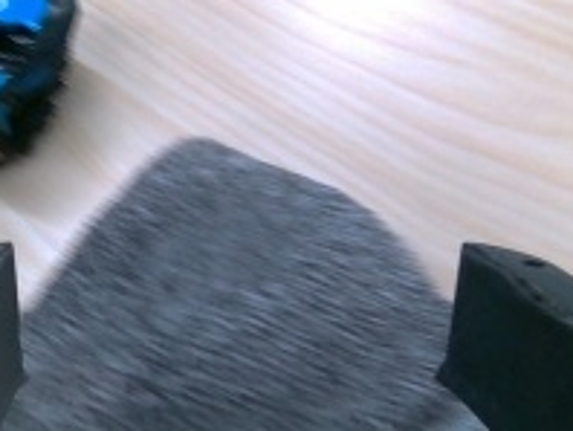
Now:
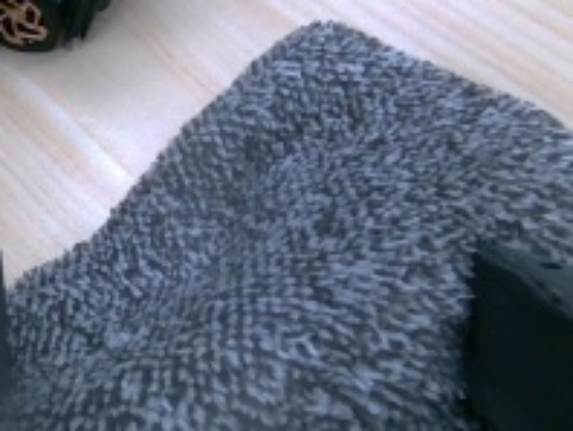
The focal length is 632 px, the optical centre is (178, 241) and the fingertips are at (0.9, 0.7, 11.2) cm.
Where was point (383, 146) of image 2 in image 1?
[228, 228]
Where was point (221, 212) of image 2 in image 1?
[116, 282]
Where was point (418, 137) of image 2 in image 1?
[251, 219]
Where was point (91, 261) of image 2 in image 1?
[29, 323]
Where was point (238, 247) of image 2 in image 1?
[124, 306]
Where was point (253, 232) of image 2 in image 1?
[140, 296]
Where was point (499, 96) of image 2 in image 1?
[306, 186]
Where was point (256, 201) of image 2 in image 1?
[143, 273]
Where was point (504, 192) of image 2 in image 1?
[300, 254]
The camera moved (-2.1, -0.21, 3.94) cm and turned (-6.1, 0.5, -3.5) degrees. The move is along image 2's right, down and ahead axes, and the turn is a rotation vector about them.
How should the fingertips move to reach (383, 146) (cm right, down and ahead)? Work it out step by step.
Same point in image 1: (228, 228)
Lens distortion: small
With the camera's turn undone = (228, 228) rotated by (6.1, -0.5, 3.5) degrees = (226, 163)
Parallax in x = 226 − 383 = -157 px
Pixels from centre = 226 − 178 = 48 px
Depth = (focal length × move right − pixels from centre × move ahead) ÷ parallax = (632 × (-2.1) − 48 × 3.94) ÷ (-157) = (-1327.2 − 189.12) ÷ (-157) = -1516.32 ÷ (-157) = 9.7 cm
Right of the camera = (x − centre x) × depth ÷ focal length = (383 − 178) × 9.7 ÷ 632 = 3.1 cm
Down from the camera = (y − centre y) × depth ÷ focal length = (146 − 241) × 9.7 ÷ 632 = -1.5 cm
Offset = (right, down, depth) − fingertips = (3.1, -1.5, 9.7) − (0.9, 0.7, 11.2) = (2.2, -2.2, -1.5) cm
Between the fingers? no
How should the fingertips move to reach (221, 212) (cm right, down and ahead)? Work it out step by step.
Same point in image 1: (116, 282)
Lens distortion: small
With the camera's turn undone = (116, 282) rotated by (6.1, -0.5, 3.5) degrees = (110, 211)
Parallax in x = 110 − 221 = -111 px
Pixels from centre = 110 − 178 = -68 px
Depth = (focal length × move right − pixels from centre × move ahead) ÷ parallax = (632 × (-2.1) − (-68) × 3.94) ÷ (-111) = (-1327.2 − (-267.92)) ÷ (-111) = -1059.28 ÷ (-111) = 9.5 cm
Right of the camera = (x − centre x) × depth ÷ focal length = (221 − 178) × 9.5 ÷ 632 = 0.6 cm
Down from the camera = (y − centre y) × depth ÷ focal length = (212 − 241) × 9.5 ÷ 632 = -0.4 cm
Offset = (right, down, depth) − fingertips = (0.6, -0.4, 9.5) − (0.9, 0.7, 11.2) = (-0.3, -1.1, -1.7) cm
Between the fingers? maybe
